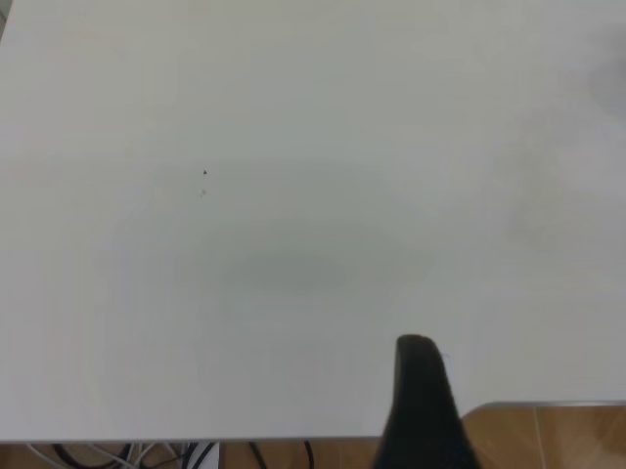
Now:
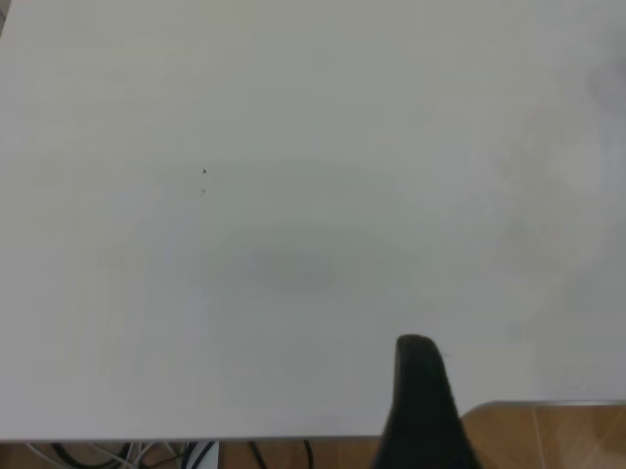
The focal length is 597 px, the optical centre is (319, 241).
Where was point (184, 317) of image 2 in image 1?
[183, 317]
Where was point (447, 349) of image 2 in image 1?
[447, 350]
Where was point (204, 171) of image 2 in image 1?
[204, 172]
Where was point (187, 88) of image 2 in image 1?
[186, 88]
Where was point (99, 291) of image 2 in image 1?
[98, 292]
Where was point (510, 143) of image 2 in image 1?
[510, 143]
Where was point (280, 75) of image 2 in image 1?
[279, 76]
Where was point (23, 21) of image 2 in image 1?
[23, 22]
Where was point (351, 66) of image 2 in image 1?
[351, 67]
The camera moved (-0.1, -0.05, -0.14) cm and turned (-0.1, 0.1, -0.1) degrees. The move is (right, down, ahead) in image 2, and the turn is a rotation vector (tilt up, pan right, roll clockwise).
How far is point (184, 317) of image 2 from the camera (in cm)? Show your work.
Match in image 1: (183, 317)
Lens distortion: small
Without the rotation = (183, 317) rotated by (0.1, -0.1, 0.1) degrees = (182, 316)
Shift in x = 182 − 184 = -2 px, too small to triangulate
Estimated depth ≈ 49.2 cm
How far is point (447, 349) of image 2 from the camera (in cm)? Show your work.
Match in image 1: (447, 350)
Lens distortion: small
Without the rotation = (447, 350) rotated by (0.1, -0.1, 0.1) degrees = (446, 349)
Shift in x = 446 − 447 = -1 px, too small to triangulate
Estimated depth ≈ 48.6 cm
